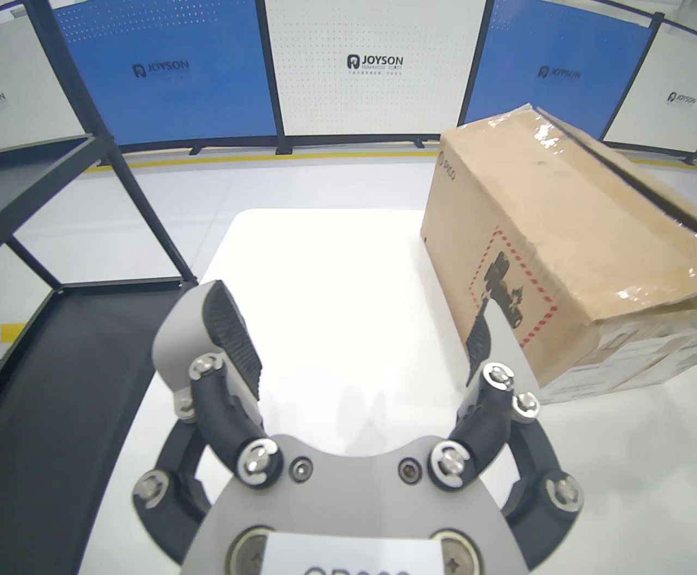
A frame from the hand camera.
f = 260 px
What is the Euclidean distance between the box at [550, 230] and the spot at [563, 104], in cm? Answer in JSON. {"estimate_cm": 286.0}
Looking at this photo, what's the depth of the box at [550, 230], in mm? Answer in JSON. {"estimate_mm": 195}
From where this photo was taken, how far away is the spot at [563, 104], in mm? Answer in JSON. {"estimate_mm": 2033}
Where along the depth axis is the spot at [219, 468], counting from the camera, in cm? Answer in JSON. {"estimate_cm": 22.5}
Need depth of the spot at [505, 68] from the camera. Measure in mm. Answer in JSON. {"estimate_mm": 1837}
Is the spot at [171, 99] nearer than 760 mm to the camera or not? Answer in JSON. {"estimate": false}
